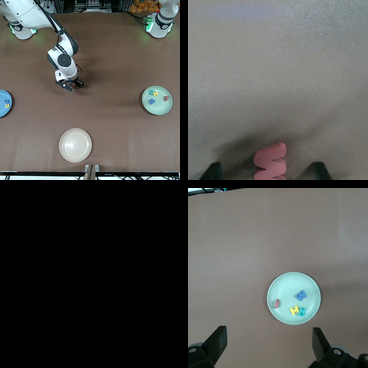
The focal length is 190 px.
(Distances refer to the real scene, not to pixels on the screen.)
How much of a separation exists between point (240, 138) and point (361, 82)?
10.0cm

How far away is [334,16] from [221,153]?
0.131m

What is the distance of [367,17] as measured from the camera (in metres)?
0.133

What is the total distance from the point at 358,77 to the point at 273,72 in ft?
0.200

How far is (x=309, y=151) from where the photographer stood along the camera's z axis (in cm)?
14.6

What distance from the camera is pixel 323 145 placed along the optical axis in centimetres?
14.6

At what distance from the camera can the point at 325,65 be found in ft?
0.453

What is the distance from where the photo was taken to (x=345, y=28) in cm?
13.4

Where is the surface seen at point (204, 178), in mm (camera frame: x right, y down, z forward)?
(-49, 59, 125)

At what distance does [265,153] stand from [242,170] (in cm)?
2.8

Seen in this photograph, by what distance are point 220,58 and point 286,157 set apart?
0.294 feet

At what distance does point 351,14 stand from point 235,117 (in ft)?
0.363

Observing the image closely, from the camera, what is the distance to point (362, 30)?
134 mm

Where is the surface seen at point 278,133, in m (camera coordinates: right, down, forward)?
(0.000, 0.033, 0.145)

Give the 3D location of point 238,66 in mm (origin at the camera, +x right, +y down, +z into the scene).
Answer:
(-28, -17, 140)

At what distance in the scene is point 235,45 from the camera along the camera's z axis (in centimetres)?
13.8

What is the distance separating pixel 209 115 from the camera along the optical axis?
0.478 ft

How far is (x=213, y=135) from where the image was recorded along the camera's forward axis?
14.8 cm
